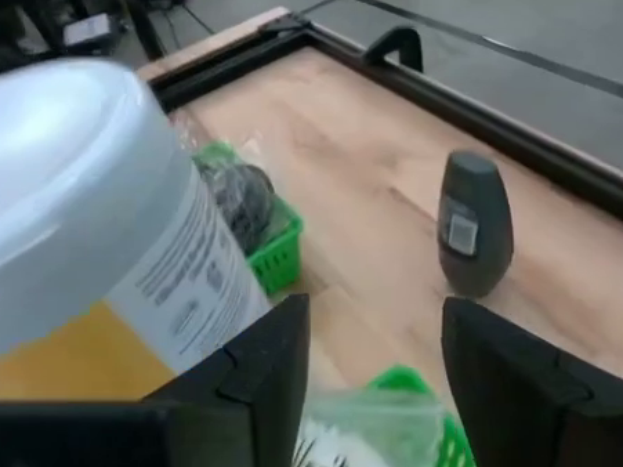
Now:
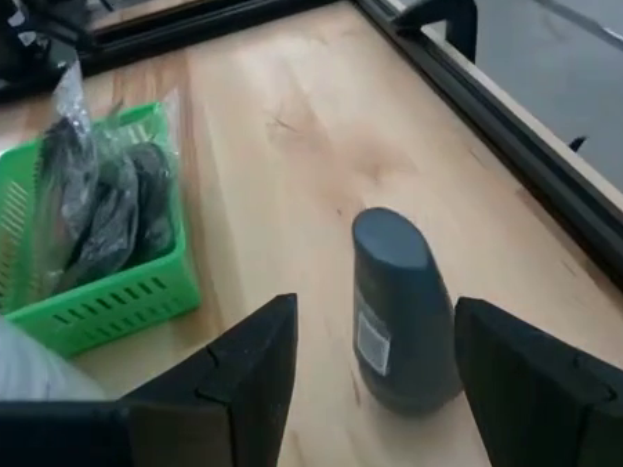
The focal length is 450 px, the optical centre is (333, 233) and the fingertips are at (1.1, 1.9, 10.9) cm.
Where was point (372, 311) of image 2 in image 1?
[464, 208]
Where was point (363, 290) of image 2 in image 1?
[458, 197]
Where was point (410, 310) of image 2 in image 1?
[489, 199]
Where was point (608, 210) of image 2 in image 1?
[568, 156]
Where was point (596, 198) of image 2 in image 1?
[556, 149]
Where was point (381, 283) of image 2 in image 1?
[471, 185]
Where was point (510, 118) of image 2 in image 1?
[478, 109]
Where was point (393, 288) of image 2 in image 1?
[477, 187]
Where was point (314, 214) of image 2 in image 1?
[357, 199]
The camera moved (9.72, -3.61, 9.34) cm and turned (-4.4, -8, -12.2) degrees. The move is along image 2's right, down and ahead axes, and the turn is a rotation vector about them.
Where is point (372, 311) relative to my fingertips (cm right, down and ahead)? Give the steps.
Match in image 1: (464, 208)
Lens distortion: small
Without the rotation = (464, 208) rotated by (4.4, 8, 12.2) degrees = (542, 208)
Parallax in x = 542 - 372 = 170 px
Pixels from centre = 542 - 333 = 209 px
Depth = (focal length · move right - pixels from centre · move ahead) / parallax = (450 · 9.72 - 209 · 9.34) / 170 = (4374 - 1952.06) / 170 = 2421.94 / 170 = 14.2 cm
Right of the camera = (x - centre x) · depth / focal length = (372 - 333) · 14.2 / 450 = 1.2 cm
Down from the camera = (y - centre y) · depth / focal length = (311 - 233) · 14.2 / 450 = 2.5 cm
Offset = (right, down, depth) - fingertips = (1.2, 2.5, 14.2) - (1.1, 1.9, 10.9) = (0.1, 0.6, 3.3) cm
If I closed now, would that point be between the fingertips? no
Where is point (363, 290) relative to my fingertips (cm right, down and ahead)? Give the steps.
Match in image 1: (458, 197)
Lens distortion: small
Without the rotation = (458, 197) rotated by (4.4, 8, 12.2) degrees = (539, 195)
Parallax in x = 539 - 363 = 176 px
Pixels from centre = 539 - 333 = 206 px
Depth = (focal length · move right - pixels from centre · move ahead) / parallax = (450 · 9.72 - 206 · 9.34) / 176 = (4374 - 1924.04) / 176 = 2449.96 / 176 = 13.9 cm
Right of the camera = (x - centre x) · depth / focal length = (363 - 333) · 13.9 / 450 = 0.9 cm
Down from the camera = (y - centre y) · depth / focal length = (290 - 233) · 13.9 / 450 = 1.8 cm
Offset = (right, down, depth) - fingertips = (0.9, 1.8, 13.9) - (1.1, 1.9, 10.9) = (-0.2, -0.1, 3.0) cm
If I closed now, would that point be between the fingertips? no
